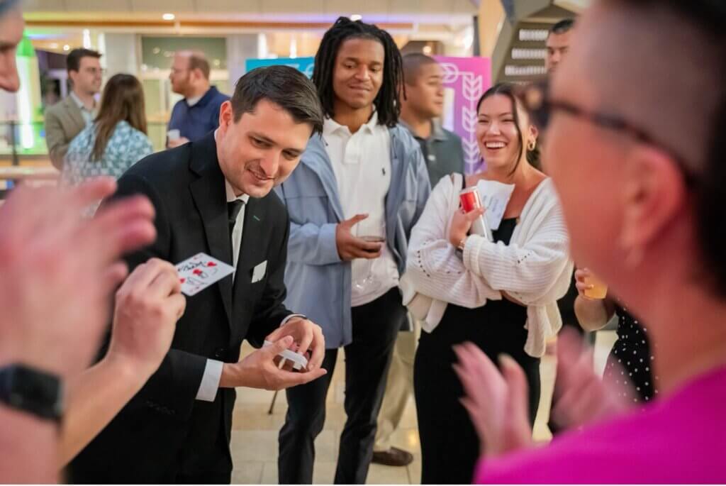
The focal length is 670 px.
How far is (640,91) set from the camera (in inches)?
22.3

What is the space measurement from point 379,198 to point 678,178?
2.19 m

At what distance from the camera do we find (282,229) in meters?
2.03

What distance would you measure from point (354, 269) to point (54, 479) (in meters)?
2.06

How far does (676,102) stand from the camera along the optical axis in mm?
546

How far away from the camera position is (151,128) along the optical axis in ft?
38.8

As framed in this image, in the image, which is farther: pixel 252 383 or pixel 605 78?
pixel 252 383

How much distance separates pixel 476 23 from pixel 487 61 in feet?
19.7

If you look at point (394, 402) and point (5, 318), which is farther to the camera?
point (394, 402)

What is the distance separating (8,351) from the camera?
61 cm

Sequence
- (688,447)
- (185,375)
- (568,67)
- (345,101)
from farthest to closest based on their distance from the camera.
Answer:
1. (345,101)
2. (185,375)
3. (568,67)
4. (688,447)

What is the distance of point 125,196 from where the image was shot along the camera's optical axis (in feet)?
5.36

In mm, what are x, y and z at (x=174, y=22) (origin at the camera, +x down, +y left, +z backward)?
(-3588, 3075, -10945)

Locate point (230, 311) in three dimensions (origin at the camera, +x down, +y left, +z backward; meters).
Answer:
(0.18, 0.35, -1.79)

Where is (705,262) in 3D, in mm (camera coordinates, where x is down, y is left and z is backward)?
(16, -288, -565)

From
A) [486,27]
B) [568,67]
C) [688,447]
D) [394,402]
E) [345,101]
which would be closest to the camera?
[688,447]

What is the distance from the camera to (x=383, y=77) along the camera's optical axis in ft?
9.24

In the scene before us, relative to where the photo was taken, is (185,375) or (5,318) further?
(185,375)

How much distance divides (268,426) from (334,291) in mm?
1478

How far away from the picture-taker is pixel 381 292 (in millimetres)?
2723

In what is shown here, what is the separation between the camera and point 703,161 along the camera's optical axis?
53cm

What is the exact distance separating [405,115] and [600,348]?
2.14 meters

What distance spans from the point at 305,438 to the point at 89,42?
1045 centimetres
